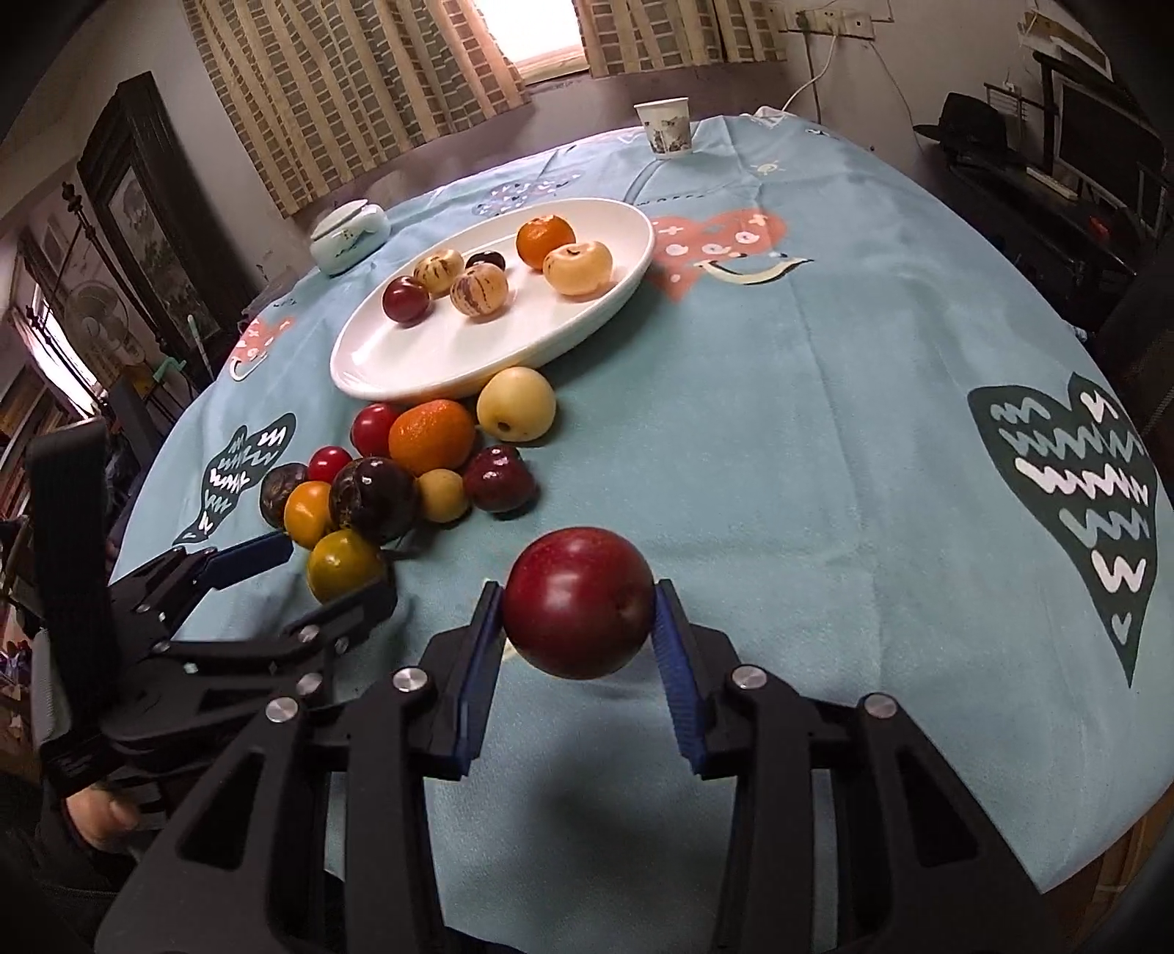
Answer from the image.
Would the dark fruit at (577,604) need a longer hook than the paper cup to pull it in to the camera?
no
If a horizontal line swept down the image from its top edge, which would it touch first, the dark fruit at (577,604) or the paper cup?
the paper cup
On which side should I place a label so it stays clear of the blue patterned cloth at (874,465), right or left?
left
